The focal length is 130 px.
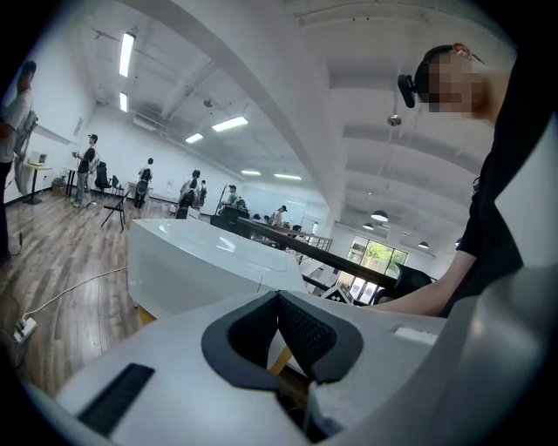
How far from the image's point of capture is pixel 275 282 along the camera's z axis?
0.24 m

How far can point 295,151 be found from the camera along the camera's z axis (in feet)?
5.87

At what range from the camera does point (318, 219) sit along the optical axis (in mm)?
4927

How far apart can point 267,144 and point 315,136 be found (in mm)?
2743

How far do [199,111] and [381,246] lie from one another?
835.5 centimetres

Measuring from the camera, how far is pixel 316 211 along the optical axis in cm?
496.9

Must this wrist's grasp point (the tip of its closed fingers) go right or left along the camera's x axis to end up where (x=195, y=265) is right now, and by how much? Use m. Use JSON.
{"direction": "left", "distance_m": 0.165}

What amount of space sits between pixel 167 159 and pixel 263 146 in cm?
373.2

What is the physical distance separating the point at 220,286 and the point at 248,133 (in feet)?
15.20

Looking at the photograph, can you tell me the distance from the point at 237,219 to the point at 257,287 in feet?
3.82

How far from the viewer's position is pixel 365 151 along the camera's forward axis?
2.80 metres

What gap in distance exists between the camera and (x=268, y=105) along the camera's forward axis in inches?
40.79

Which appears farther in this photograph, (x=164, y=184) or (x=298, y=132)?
(x=164, y=184)

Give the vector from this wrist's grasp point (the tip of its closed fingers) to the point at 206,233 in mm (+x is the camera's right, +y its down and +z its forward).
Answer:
(-238, -22, 281)

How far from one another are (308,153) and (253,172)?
428.2 cm

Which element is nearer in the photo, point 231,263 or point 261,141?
point 231,263

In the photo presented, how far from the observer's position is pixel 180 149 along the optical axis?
13.433 ft

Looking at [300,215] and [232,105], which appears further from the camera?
[300,215]

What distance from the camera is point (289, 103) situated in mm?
1104

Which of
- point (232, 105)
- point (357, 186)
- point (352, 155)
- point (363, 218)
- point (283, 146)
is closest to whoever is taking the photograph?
point (232, 105)

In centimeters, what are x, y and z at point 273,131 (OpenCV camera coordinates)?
(-13.4, -264.0, 332.1)

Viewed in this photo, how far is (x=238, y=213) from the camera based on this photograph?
4.602 ft

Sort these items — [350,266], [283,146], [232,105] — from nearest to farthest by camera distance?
[350,266] < [232,105] < [283,146]

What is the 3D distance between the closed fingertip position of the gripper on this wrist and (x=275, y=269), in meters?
0.20

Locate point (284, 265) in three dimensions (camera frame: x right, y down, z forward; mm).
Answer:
(18, 115, 358)

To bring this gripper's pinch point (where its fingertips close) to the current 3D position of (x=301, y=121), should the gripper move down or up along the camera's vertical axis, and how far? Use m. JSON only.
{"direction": "up", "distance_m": 1.325}

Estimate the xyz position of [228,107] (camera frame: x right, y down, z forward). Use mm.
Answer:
(-1289, -3068, 2674)
